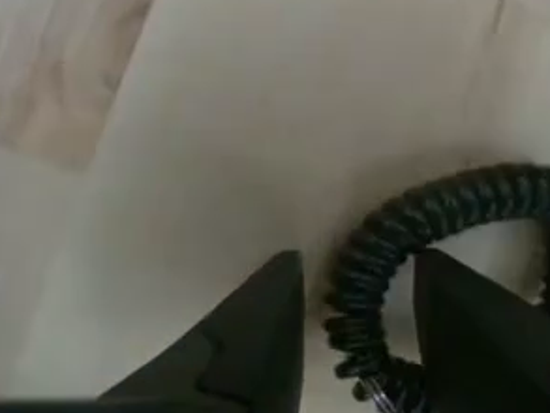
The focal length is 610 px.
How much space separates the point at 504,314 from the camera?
0.253ft

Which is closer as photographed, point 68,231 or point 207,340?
point 207,340

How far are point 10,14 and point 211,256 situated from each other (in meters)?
0.048

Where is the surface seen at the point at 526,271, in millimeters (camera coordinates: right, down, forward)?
(49, 12, 115)

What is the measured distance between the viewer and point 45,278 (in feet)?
0.332

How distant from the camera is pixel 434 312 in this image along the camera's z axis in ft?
0.299

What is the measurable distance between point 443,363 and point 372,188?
32 millimetres

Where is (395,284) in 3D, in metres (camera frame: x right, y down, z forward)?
(0.022, 0.014, 0.113)

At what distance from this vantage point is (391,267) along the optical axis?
0.105 metres

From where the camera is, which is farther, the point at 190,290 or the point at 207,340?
the point at 190,290

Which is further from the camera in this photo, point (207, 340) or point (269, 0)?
point (269, 0)

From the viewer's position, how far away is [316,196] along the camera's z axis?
0.342 ft

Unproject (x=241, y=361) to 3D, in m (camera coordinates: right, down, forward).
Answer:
(-0.003, 0.016, 0.066)

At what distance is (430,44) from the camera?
0.098 m

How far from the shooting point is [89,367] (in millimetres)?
108

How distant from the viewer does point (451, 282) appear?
89 mm

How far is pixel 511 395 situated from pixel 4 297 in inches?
3.06

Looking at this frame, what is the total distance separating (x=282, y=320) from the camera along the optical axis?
0.256 feet

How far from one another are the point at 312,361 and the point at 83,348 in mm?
41
